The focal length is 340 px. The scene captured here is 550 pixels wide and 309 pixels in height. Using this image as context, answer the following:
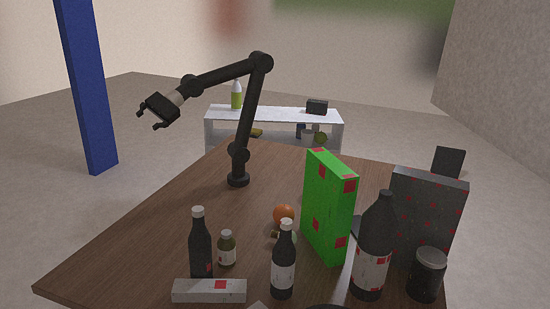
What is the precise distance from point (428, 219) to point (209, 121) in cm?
143.7

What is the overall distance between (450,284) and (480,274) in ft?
0.795

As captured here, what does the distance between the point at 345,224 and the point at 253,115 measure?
22.23 inches

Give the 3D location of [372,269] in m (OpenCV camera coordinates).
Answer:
(0.242, 0.286, 0.853)

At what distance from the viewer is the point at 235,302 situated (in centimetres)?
87.7

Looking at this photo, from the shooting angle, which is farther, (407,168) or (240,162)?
(240,162)

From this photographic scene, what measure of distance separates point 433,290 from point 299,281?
34.7cm

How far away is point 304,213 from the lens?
111.3 centimetres

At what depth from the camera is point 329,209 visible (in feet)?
3.140

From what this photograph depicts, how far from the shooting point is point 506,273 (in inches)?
82.89

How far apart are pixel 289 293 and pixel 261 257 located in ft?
0.555

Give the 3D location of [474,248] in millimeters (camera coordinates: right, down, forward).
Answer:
(1340, 634, 2306)

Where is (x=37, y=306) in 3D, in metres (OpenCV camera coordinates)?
(-1.202, 0.770, 1.737)

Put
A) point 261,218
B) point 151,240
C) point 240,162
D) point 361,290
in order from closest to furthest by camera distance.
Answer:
point 361,290
point 151,240
point 261,218
point 240,162

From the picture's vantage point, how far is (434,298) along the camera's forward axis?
0.898 metres

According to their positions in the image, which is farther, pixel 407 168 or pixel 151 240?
pixel 151 240

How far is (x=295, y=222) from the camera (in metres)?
1.197

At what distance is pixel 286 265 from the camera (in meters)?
0.842

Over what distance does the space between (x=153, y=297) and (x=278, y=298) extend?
323 mm

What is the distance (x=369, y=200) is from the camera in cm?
134.9

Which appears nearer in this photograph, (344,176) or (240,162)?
(344,176)

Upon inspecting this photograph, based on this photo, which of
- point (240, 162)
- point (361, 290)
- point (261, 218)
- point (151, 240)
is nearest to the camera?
point (361, 290)

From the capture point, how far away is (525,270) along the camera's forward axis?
7.012 ft
